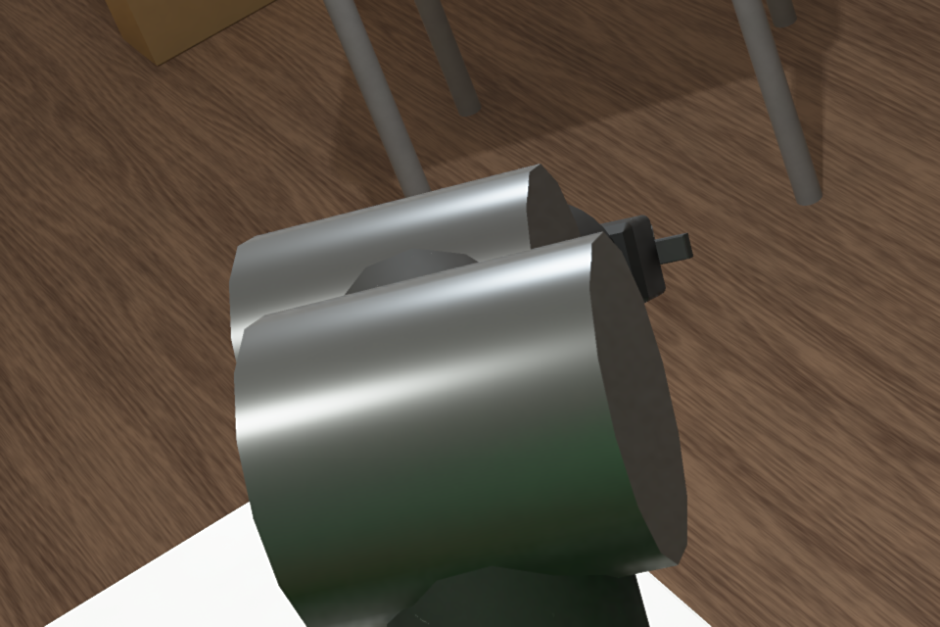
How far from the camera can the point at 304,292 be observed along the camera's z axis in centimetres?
80.4

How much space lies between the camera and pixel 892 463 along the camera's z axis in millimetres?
2336

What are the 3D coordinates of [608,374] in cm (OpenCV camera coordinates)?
(3.4, 1.5, 66.0)

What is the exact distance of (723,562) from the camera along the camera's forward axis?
230.4 centimetres

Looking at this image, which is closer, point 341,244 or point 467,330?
point 467,330

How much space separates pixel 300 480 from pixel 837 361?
185.2cm

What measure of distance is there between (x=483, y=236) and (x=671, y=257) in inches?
6.60

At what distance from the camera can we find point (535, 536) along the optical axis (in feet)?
2.184

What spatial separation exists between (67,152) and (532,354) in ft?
9.124

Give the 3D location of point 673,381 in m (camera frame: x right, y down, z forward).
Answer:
(0.194, 0.065, 2.544)

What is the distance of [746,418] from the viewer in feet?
8.066

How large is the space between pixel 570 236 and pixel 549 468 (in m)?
0.199

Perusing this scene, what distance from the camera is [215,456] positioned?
2.704 m

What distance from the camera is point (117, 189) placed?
10.667 ft

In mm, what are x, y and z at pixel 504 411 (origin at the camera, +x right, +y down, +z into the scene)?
(9, 24, 658)

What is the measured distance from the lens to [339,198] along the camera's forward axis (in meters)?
3.050

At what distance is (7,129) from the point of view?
137.57 inches

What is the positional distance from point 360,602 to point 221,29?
9.446 feet

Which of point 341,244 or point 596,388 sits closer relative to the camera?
point 596,388

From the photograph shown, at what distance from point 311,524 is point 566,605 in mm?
68

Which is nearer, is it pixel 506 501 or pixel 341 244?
pixel 506 501
